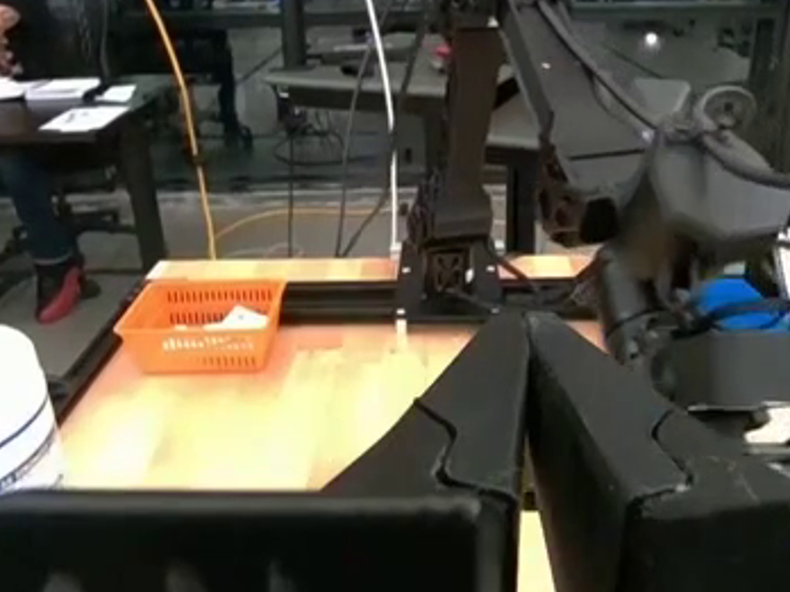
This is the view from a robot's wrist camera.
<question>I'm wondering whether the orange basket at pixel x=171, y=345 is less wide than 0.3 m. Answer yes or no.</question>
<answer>Yes.</answer>
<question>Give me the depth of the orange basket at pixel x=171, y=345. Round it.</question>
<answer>0.73 m.</answer>
